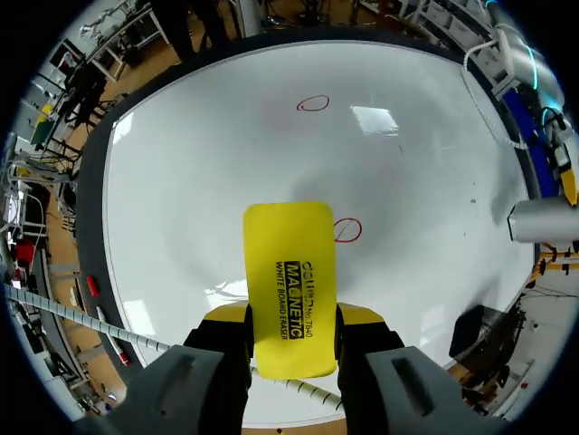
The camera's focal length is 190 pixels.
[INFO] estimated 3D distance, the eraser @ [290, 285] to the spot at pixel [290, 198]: 115 mm
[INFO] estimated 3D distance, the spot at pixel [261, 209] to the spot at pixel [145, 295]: 229 mm
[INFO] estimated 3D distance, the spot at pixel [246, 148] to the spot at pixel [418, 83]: 302 mm
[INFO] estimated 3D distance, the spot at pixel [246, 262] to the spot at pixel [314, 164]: 138 mm
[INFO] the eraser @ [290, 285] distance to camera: 90 mm
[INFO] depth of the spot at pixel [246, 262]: 92 mm
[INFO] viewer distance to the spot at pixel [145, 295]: 183 mm
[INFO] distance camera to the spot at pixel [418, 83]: 205 mm
